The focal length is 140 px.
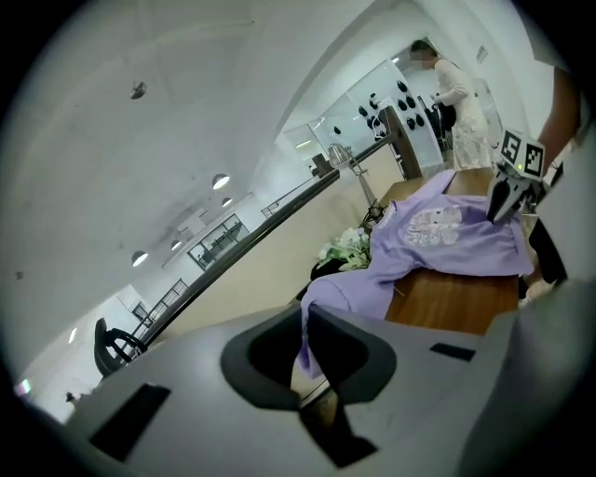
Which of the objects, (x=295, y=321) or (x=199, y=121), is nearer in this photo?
(x=295, y=321)

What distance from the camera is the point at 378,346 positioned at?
0.05m

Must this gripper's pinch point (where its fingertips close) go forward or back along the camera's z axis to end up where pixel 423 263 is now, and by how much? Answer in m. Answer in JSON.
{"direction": "forward", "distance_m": 0.185}

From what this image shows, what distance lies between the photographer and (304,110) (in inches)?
122.80

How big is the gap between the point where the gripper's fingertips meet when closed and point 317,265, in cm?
41.3

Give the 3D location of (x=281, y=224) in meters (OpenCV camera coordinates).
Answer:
(-0.070, -0.044, 0.498)

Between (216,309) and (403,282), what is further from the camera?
(216,309)

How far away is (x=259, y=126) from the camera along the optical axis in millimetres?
2404

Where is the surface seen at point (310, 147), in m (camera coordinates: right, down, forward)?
(0.258, -2.465, 3.481)

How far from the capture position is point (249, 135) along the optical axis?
2846 mm

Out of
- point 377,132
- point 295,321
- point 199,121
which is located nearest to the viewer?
point 295,321

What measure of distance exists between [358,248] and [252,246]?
35.8 cm

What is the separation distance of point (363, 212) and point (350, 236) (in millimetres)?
300

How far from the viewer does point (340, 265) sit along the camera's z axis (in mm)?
414

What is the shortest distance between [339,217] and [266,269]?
37.8 centimetres

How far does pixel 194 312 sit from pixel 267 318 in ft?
1.61

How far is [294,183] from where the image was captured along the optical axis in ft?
12.12

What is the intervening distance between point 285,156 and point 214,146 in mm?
1950

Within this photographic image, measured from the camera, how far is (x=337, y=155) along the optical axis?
345 millimetres

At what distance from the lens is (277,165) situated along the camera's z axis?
358.2 centimetres

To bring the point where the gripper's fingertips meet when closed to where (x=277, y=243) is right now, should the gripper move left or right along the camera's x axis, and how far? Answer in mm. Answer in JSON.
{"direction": "left", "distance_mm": 90}

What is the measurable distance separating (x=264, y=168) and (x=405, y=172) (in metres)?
3.97

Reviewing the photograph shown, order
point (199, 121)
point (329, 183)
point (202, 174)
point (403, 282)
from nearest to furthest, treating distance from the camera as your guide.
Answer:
point (403, 282) → point (329, 183) → point (199, 121) → point (202, 174)

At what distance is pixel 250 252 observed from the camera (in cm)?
45.3

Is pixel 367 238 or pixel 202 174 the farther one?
pixel 202 174

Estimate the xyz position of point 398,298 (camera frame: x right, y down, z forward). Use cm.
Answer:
(23.9, 15.2, 29.0)

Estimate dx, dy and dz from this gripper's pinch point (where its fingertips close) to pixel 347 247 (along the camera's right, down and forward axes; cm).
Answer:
(14.7, -1.9, 34.4)
